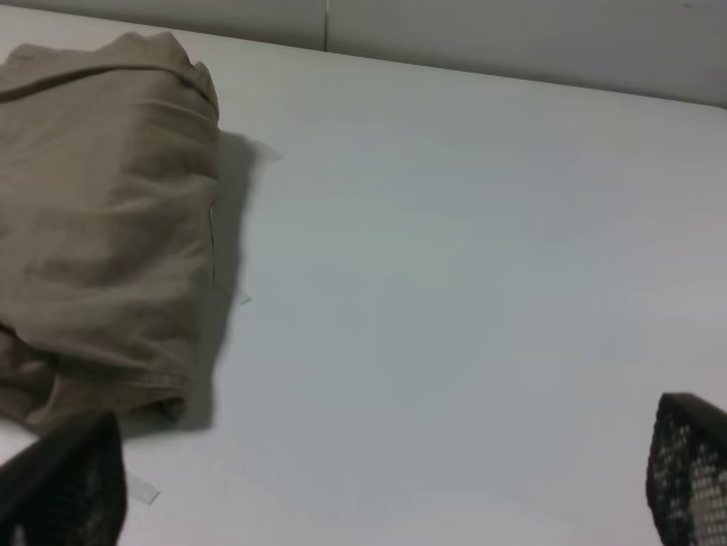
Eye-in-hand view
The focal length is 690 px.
1. distance left right from fingers to the jeans at (x=101, y=226)?
A: 5.5 inches left B: 5.5 inches right
A: 5.5 inches left
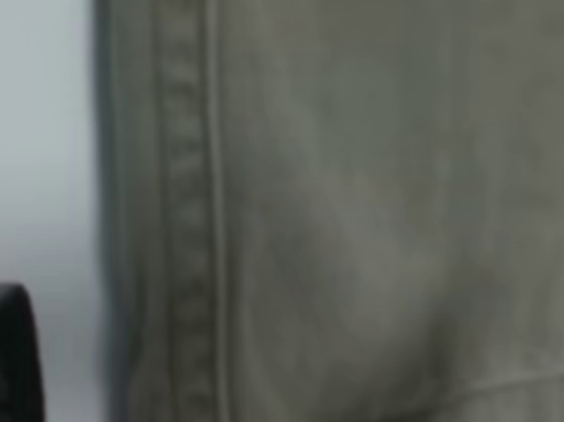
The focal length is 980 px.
2. distance left right from fingers to the jeans at (x=473, y=66)?
0.6 inches right.
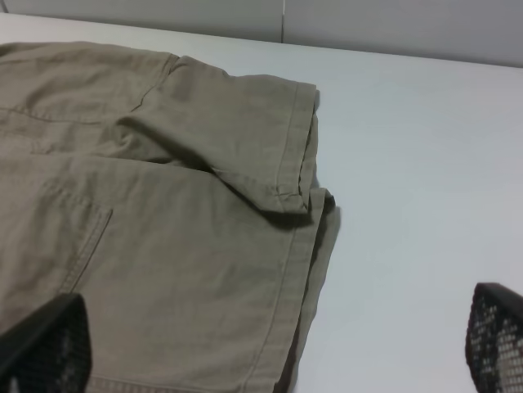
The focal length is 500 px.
3. distance left right from fingers to the leg hems at (x=303, y=205)?
A: 1.7 inches left B: 1.7 inches right
B: 1.7 inches right
